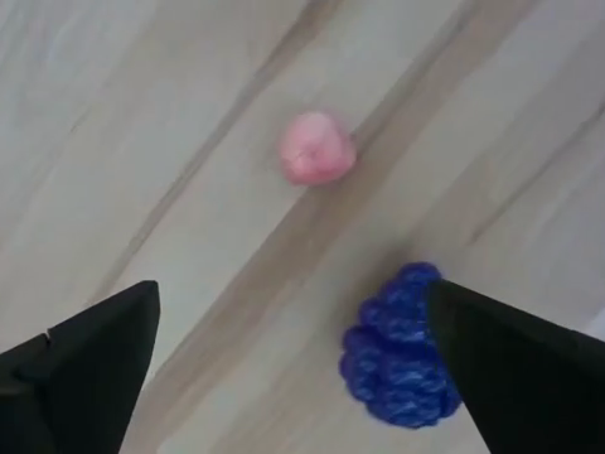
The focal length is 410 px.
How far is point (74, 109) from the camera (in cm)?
17.2
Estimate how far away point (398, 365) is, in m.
0.149
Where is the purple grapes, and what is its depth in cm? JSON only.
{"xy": [396, 349], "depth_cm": 15.1}
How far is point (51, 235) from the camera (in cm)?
18.4
